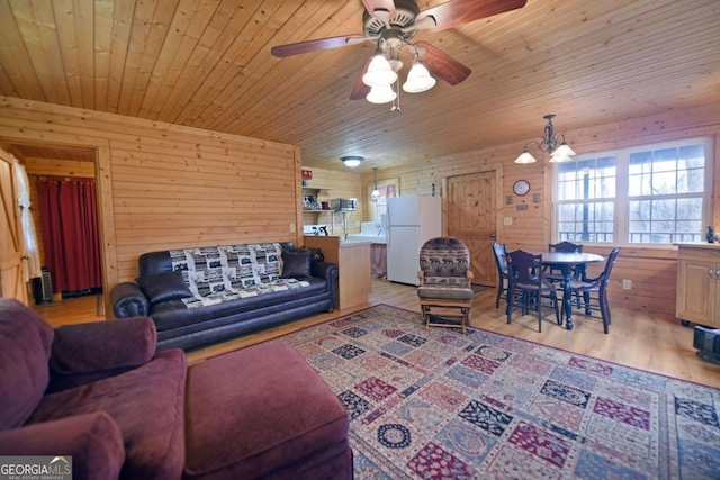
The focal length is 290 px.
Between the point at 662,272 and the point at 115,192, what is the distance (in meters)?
6.51

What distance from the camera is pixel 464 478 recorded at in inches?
55.1

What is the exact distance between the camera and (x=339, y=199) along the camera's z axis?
6184 mm

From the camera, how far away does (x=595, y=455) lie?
1.51 meters

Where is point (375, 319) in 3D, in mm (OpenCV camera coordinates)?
(184, 969, 3562)

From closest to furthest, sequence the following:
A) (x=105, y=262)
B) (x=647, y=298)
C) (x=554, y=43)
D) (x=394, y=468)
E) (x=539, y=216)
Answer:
1. (x=394, y=468)
2. (x=554, y=43)
3. (x=105, y=262)
4. (x=647, y=298)
5. (x=539, y=216)

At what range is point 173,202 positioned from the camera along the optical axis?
11.8ft

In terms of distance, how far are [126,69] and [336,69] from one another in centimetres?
162

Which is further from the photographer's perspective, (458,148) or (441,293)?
(458,148)

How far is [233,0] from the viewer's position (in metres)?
1.62

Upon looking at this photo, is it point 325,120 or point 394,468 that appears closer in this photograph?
point 394,468

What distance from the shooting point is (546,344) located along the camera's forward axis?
279 centimetres

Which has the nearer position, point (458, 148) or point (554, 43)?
point (554, 43)

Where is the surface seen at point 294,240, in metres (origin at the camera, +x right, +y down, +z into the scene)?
(-1.05, 0.00, 4.68)

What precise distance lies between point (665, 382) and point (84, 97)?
17.5 ft

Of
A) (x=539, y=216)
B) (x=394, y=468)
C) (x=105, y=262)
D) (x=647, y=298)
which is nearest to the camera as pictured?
(x=394, y=468)

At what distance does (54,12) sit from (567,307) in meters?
4.75

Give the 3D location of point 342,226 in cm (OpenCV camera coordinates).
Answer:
(-41, -32, 689)

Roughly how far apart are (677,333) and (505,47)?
3341mm

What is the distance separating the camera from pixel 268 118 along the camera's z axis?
3404 mm

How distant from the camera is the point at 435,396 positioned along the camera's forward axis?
2.03 m

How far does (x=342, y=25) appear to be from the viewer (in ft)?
6.06

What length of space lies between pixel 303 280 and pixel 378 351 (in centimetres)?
145
